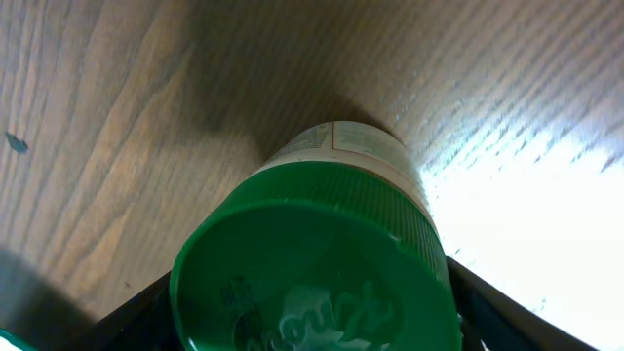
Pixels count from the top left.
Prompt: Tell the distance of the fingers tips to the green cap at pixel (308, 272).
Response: 33 millimeters

